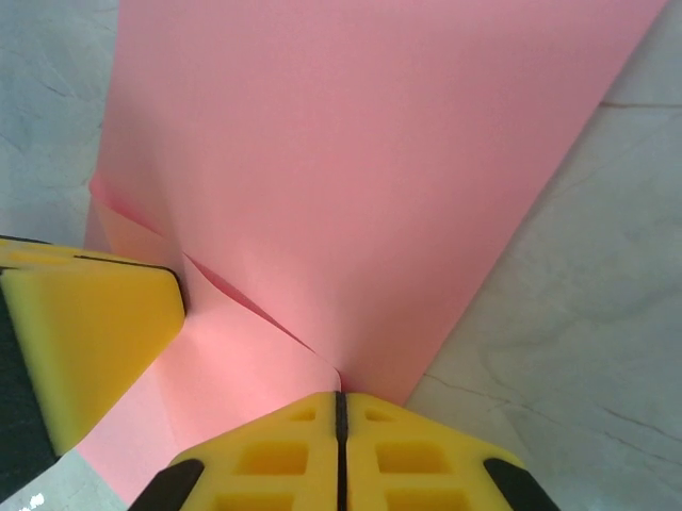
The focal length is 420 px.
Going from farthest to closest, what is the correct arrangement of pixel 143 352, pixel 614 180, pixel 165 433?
pixel 165 433, pixel 143 352, pixel 614 180

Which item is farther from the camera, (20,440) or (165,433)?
(165,433)

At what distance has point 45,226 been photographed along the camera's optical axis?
0.13m

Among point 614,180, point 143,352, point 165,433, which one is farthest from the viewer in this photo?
point 165,433

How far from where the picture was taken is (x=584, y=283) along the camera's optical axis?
6.6cm

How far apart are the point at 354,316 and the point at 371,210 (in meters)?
0.02

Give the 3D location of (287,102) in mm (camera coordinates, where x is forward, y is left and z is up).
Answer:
(81, 9, 30)

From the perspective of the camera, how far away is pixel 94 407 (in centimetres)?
7.9

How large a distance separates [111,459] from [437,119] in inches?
6.10

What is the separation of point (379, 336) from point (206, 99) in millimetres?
62

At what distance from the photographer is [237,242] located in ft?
0.31

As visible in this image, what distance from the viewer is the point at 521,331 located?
72 mm

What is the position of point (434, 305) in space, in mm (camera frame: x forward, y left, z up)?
(78, -18, -9)

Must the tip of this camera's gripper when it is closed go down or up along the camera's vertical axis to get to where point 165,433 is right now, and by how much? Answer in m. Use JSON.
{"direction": "down", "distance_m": 0.019}

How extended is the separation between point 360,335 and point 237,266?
0.03 metres

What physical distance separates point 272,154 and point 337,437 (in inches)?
2.17

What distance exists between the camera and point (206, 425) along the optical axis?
0.385 feet

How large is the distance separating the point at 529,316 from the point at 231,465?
0.175ft

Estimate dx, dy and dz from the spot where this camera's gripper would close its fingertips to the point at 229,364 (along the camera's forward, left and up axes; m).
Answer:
(0.014, 0.029, 0.008)

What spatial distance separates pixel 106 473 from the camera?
150 mm

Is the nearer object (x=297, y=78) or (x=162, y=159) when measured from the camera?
(x=297, y=78)

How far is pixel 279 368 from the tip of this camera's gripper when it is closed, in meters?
0.02

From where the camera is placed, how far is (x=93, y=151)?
0.361 ft

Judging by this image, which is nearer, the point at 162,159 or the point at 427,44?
the point at 427,44

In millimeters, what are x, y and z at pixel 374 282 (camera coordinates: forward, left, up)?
(83, -8, -5)

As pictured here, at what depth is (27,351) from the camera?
7.0 cm

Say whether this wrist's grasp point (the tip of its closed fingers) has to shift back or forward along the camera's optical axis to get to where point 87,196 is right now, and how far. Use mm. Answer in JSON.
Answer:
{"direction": "forward", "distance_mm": 23}
